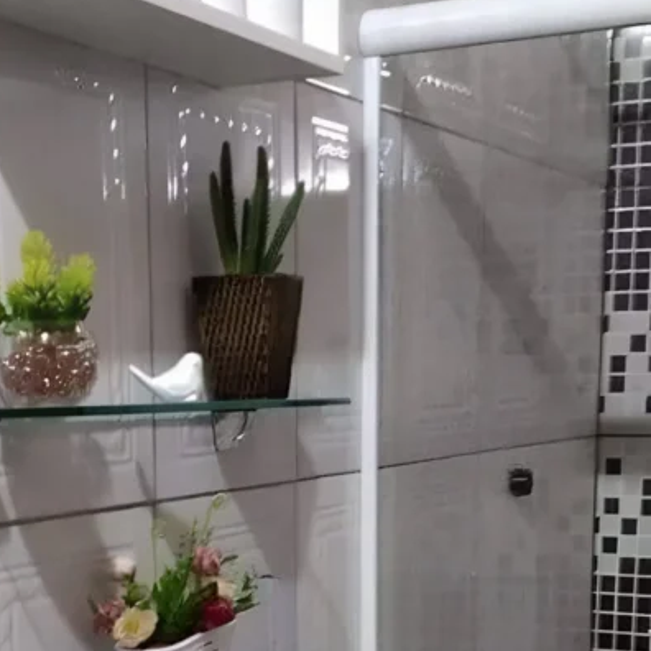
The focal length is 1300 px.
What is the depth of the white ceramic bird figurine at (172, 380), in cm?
118.5
